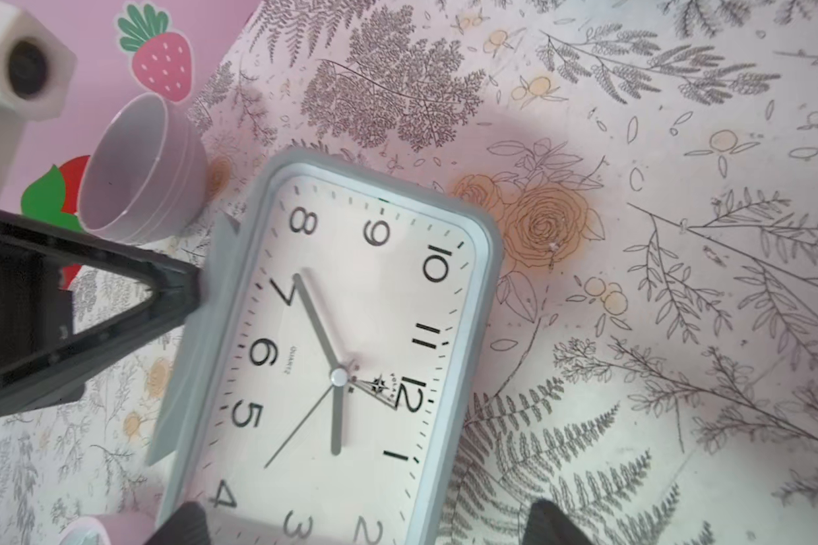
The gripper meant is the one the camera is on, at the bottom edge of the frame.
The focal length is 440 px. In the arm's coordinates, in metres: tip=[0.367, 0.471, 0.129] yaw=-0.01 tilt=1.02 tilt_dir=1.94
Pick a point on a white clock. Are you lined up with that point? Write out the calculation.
White clock: at (314, 406)
Spot straight below the gripper: (511, 522)
Gap right in the image ≈ -0.042 m
Gap up in the image ≈ 0.034 m
Image right, in the arm's axes = (cos(yaw), sin(yaw)) = (cos(-0.01), sin(-0.01)) = (1.000, -0.010)
Image up, in the arm's axes = (-sin(yaw), cos(yaw)) = (0.010, 1.000)
Move = gap right × image right + gap up × image up = -0.042 × (1.000, -0.010) + 0.034 × (0.010, 1.000) = (-0.042, 0.034) m
Target = tip + move = (0.367, 0.471) + (-0.042, 0.034) = (0.325, 0.505) m
Distance to move = √((-0.042)² + 0.034²) = 0.054 m
Lined up (within 0.02 m)? 0.054 ≥ 0.02, so no
